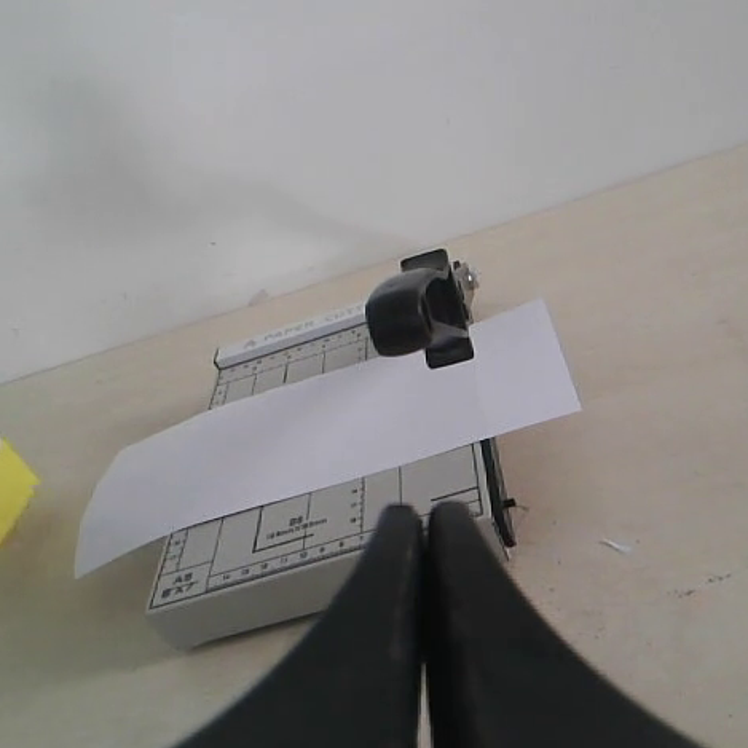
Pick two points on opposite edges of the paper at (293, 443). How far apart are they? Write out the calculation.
Physical span ≈ 29.9 cm
Edge pixels: (85, 513), (562, 354)
Span in pixels = √((562 − 85)² + (513 − 354)²) = 503 px
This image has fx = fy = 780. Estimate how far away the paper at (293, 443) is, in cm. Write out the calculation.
Depth = focal length × physical span / span in pixels = 780 × 29.9 / 503 = 46.4 cm
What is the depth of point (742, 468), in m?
0.38
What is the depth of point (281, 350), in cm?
54.5
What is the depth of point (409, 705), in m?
0.07
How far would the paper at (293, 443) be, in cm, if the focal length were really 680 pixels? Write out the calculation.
Depth = focal length × physical span / span in pixels = 680 × 29.9 / 503 = 40.4 cm
